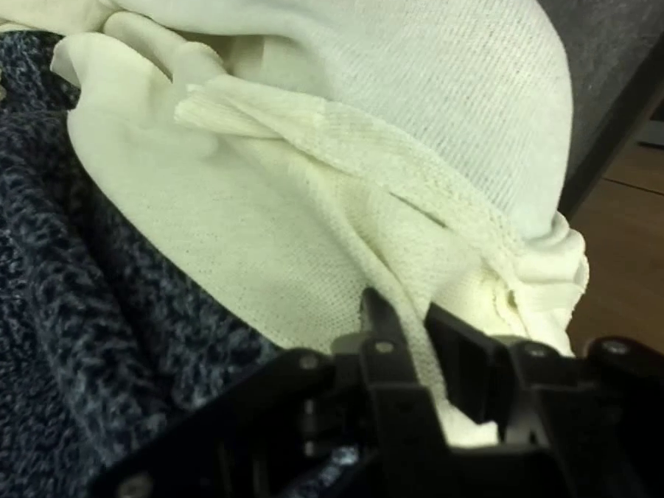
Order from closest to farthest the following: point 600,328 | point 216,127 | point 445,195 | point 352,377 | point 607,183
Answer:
1. point 352,377
2. point 445,195
3. point 216,127
4. point 600,328
5. point 607,183

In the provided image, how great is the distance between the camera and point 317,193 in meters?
0.20

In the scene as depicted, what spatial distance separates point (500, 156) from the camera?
8.46 inches

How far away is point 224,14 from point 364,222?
0.17 meters

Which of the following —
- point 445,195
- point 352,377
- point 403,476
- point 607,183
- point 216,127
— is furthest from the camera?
point 607,183

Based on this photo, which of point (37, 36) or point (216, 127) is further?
point (37, 36)

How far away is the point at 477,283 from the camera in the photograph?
19.0 centimetres

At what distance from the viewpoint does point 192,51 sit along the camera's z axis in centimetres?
32.3

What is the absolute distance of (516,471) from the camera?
9.1 centimetres

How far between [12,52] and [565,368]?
58.5cm

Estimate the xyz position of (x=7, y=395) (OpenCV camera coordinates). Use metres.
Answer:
(-0.307, 0.139, 0.493)

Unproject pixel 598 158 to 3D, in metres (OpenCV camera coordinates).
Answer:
(0.611, -0.210, 1.294)

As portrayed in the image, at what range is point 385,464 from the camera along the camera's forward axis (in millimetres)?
83

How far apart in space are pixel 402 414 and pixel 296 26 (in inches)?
7.85

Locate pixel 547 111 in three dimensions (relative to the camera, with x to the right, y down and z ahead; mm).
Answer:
(86, -55, 225)

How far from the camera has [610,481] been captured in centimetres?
8.0

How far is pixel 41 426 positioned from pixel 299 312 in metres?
0.36

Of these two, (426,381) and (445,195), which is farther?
(445,195)

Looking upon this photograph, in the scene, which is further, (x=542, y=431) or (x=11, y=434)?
(x=11, y=434)

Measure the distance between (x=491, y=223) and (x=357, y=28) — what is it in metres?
0.11

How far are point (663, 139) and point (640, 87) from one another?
0.902ft

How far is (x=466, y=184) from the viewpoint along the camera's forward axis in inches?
7.63

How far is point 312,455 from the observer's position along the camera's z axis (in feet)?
0.40
